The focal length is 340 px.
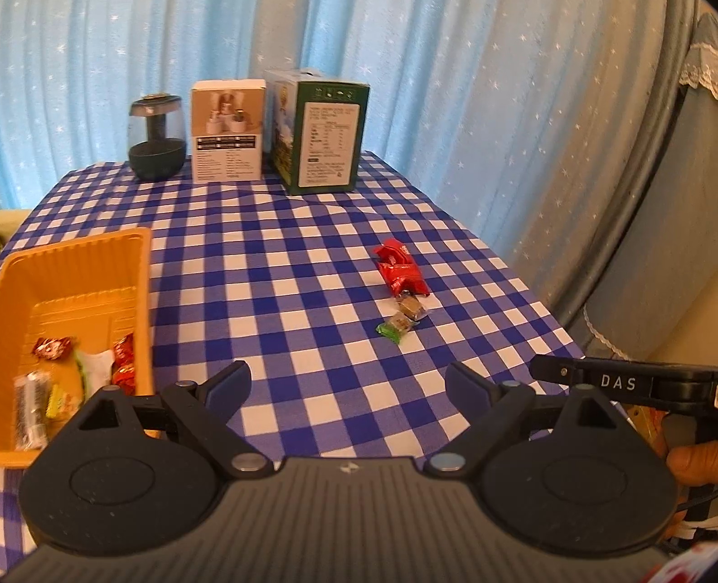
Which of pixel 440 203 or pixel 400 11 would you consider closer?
pixel 400 11

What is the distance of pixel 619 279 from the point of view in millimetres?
978

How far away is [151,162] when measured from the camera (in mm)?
522

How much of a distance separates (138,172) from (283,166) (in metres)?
0.300

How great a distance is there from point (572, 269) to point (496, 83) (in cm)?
77.6

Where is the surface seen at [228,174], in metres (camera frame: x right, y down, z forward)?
(-0.243, -0.218, 0.574)

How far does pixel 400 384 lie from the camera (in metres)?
0.319

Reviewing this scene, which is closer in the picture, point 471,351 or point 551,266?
point 471,351

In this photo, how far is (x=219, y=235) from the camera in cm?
44.3

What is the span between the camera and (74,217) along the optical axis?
0.420m

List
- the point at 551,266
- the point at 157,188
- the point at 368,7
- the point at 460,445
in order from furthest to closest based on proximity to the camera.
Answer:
the point at 551,266 > the point at 368,7 > the point at 157,188 > the point at 460,445

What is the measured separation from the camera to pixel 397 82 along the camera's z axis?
73.2 cm

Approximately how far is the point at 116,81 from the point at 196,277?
76.4 centimetres

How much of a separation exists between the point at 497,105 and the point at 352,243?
669 mm

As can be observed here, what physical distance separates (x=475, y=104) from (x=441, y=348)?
0.756m

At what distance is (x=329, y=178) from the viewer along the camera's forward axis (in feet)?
1.890

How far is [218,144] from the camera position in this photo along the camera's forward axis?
0.532 metres

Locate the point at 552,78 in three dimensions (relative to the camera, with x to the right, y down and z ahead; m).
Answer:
(0.585, -0.628, 0.739)

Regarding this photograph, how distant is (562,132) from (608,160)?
199 millimetres

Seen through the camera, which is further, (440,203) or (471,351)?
(440,203)

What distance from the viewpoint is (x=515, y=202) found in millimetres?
1054

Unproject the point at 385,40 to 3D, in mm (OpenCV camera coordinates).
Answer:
(67, -600, 645)

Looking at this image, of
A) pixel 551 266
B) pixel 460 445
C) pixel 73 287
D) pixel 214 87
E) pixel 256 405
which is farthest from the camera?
pixel 551 266
